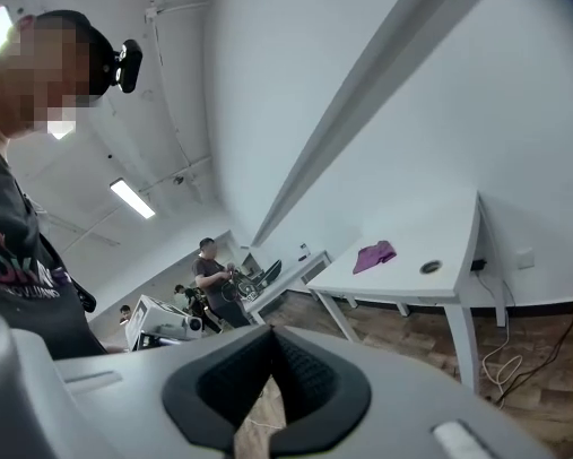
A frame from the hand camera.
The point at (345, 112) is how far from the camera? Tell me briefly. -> Looks like 33.0 inches.
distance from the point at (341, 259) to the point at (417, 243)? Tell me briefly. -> approx 19.7 inches
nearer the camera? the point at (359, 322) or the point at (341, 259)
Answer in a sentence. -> That would be the point at (341, 259).
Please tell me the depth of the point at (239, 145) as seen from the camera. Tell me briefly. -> Looks like 68.0 inches.
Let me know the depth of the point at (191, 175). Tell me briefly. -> Depth: 110.2 inches.
